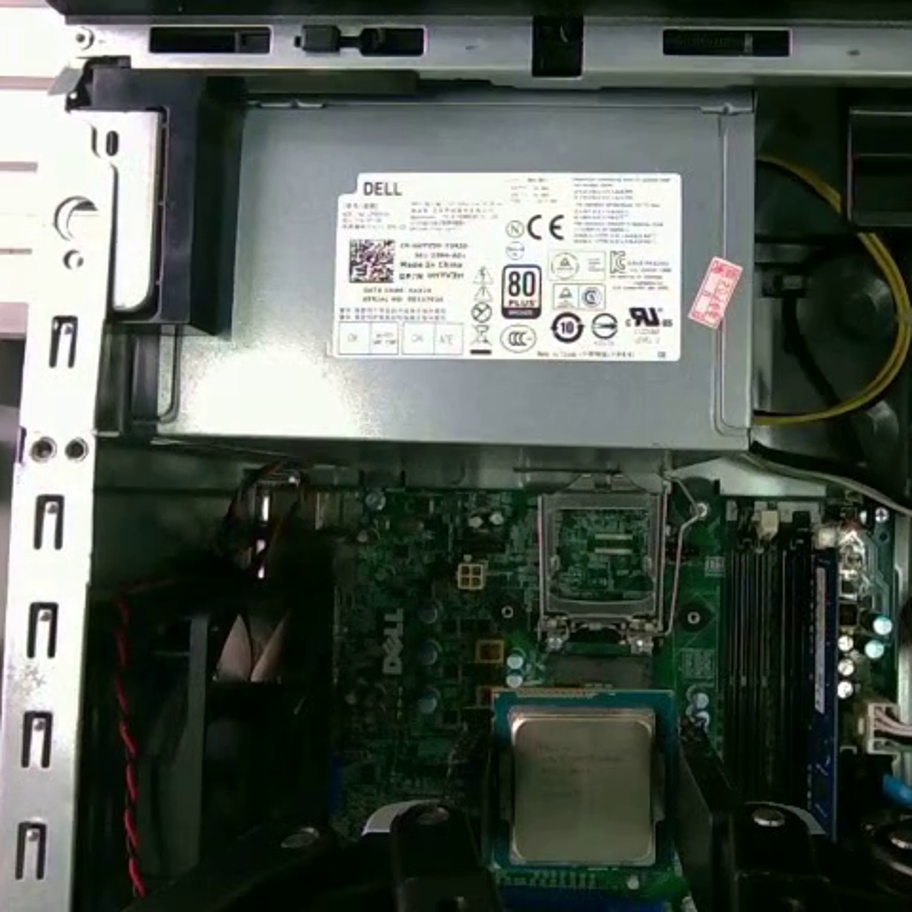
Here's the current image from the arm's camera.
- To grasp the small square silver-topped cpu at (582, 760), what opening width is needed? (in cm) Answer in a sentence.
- From the image, the width of the small square silver-topped cpu at (582, 760) is estimated at 2.8 cm.
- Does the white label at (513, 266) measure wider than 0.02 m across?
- Yes.
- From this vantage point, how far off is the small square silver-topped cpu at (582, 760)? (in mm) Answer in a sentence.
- Along the camera's viewing axis, the small square silver-topped cpu at (582, 760) is 151 mm out.
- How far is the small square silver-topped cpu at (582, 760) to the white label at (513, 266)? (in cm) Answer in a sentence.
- The real-world distance between the small square silver-topped cpu at (582, 760) and the white label at (513, 266) is approximately 10.7 cm.
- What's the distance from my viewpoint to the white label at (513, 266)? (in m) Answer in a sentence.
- From the lens, the white label at (513, 266) is about 0.169 m away.
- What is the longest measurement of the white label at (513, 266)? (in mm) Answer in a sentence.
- The longest side of the white label at (513, 266) is approximately 77 mm.
